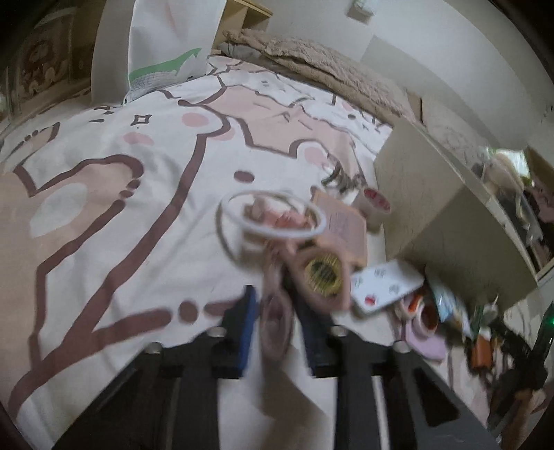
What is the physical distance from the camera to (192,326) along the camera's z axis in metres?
0.102

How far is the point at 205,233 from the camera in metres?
0.143

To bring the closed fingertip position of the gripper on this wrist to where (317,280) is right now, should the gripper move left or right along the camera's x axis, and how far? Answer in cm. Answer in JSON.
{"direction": "right", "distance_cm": 2.8}

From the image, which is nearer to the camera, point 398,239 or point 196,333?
point 196,333

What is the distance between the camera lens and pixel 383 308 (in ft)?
0.516

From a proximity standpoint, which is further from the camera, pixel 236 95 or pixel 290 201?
pixel 236 95

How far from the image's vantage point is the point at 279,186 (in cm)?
20.9

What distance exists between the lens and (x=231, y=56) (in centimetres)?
60.4

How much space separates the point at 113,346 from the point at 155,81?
352mm

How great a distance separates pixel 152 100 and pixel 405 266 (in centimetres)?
38.9

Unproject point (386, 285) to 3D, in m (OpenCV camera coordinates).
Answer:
(0.094, 0.041, 0.158)

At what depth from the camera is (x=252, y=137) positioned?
25.7 centimetres

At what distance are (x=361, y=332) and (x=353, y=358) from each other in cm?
8.9

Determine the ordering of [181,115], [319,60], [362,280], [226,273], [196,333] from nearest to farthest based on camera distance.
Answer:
[196,333] < [226,273] < [362,280] < [181,115] < [319,60]

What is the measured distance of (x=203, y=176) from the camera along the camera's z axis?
0.176m

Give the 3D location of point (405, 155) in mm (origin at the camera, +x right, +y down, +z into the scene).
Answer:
(178, -111, 235)

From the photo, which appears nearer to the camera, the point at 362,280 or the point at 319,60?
the point at 362,280

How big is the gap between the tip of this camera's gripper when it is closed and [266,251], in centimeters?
3.4

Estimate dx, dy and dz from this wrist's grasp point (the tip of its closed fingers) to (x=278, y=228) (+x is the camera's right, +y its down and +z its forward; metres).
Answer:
(0.003, -0.041, 0.012)

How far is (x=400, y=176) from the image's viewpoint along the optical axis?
236mm

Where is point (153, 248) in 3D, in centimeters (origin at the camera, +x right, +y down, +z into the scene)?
(-7.7, 0.7, 12.0)

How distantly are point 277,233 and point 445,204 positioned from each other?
0.470ft

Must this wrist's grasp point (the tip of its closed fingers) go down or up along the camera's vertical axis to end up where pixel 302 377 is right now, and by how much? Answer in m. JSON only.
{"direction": "down", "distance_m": 0.047}

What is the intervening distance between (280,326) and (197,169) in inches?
5.94

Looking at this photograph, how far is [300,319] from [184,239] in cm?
8.9

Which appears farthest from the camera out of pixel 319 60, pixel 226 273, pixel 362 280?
pixel 319 60

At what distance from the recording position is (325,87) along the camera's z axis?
24.89 inches
